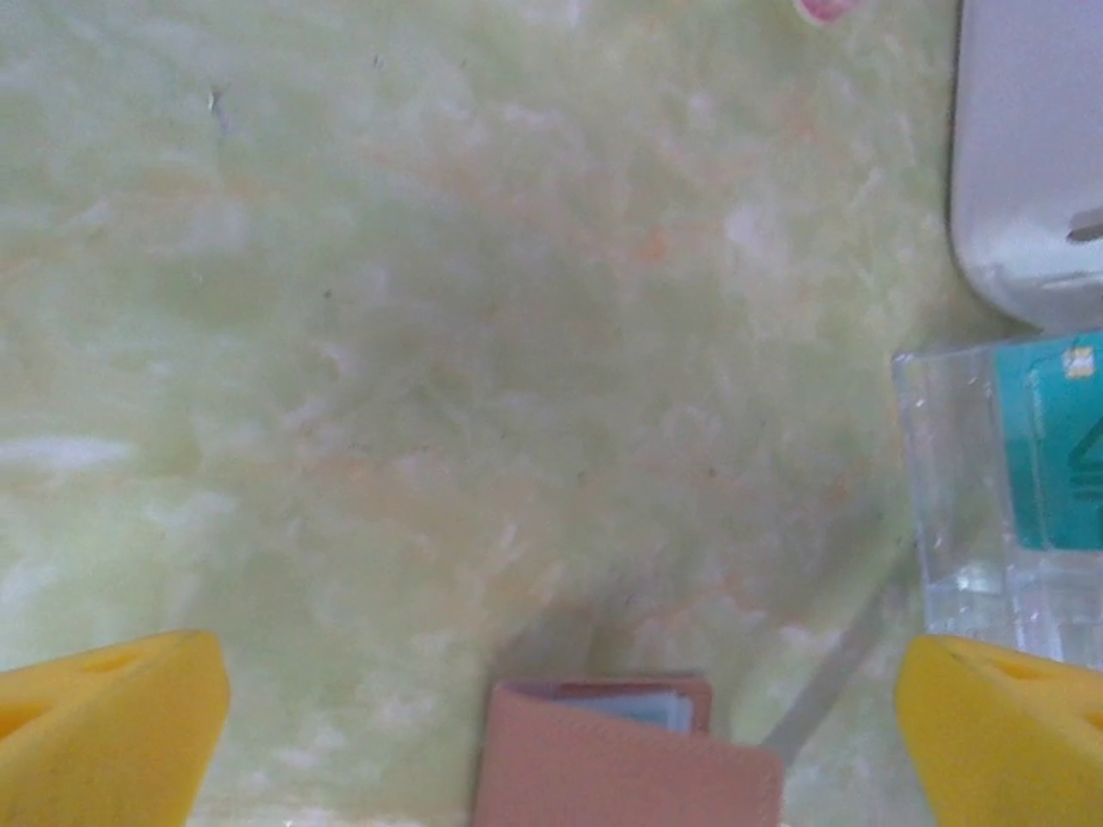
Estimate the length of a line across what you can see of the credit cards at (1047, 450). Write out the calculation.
True span ~ 8.4 cm
Edges: (1047, 341), (1047, 548)
Span in the image = 548 - 341 = 207 px
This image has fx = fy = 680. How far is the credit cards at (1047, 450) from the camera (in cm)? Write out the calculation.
Distance from the camera = focal length * true span / span in the image = 680 * 8.4 / 207 = 27.6 cm
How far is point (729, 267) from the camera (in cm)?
24.3
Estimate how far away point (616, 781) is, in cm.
16.9
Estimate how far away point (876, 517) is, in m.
0.276
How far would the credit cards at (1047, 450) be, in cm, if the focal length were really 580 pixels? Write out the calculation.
Distance from the camera = focal length * true span / span in the image = 580 * 8.4 / 207 = 23.5 cm
